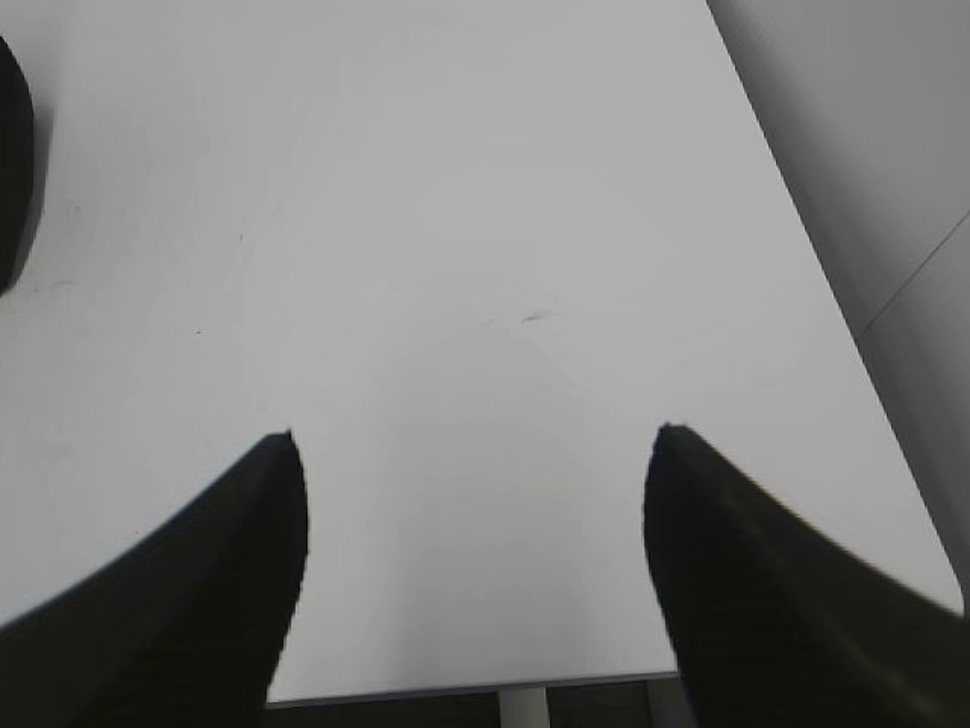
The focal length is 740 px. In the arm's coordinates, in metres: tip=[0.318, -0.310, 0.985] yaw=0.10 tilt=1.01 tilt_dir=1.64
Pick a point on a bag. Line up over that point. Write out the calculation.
Bag: at (14, 167)
Spot straight below the gripper: (448, 689)
Error right in the picture ≈ -0.226 m
Error up in the picture ≈ 0.243 m
Picture right, in the arm's axes = (cos(yaw), sin(yaw)) = (cos(0.10), sin(0.10)) = (0.995, 0.100)
Picture up, in the arm's axes = (-sin(yaw), cos(yaw)) = (-0.100, 0.995)
Move = error right × picture right + error up × picture up = -0.226 × (0.995, 0.100) + 0.243 × (-0.100, 0.995) = (-0.249, 0.219) m
New position = tip + move = (0.318, -0.310) + (-0.249, 0.219) = (0.069, -0.091) m
Distance to move = √((-0.249)² + 0.219²) = 0.332 m
Already lined up (within 0.02 m)? 0.332 ≥ 0.02, so no
